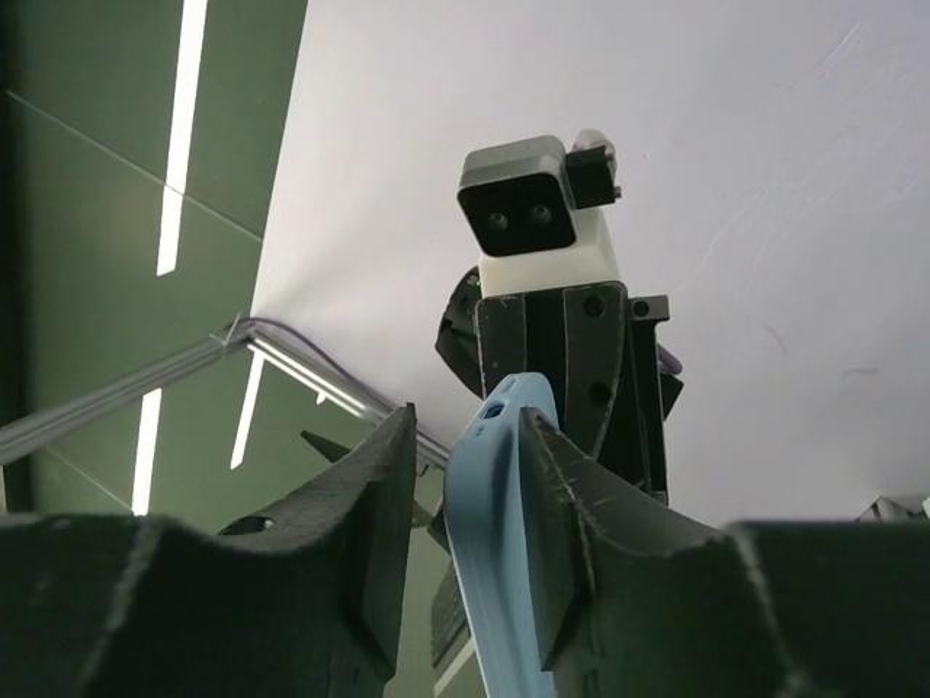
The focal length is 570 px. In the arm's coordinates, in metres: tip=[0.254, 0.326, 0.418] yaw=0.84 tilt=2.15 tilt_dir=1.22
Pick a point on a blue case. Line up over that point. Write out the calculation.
Blue case: pixel (503, 495)
Spot straight below the gripper: (485, 430)
Gap right in the image ~ -0.011 m (measured parallel to the ground, though from here the point appears right of the landing spot)
Gap up in the image ~ -0.001 m
Image right, in the arm's axes = (cos(yaw), sin(yaw)) = (cos(0.84), sin(0.84)) = (0.667, 0.745)
Image up, in the arm's axes = (-sin(yaw), cos(yaw)) = (-0.745, 0.667)
Move = gap right * image right + gap up * image up = -0.011 * (0.667, 0.745) + (-0.001) * (-0.745, 0.667) = (-0.007, -0.009) m
New position = tip + move = (0.254, 0.326) + (-0.007, -0.009) = (0.247, 0.317) m
Length of the move = sqrt((-0.007)**2 + (-0.009)**2) = 0.011 m
Lined up already (within 0.02 m)? 0.011 < 0.02, so yes
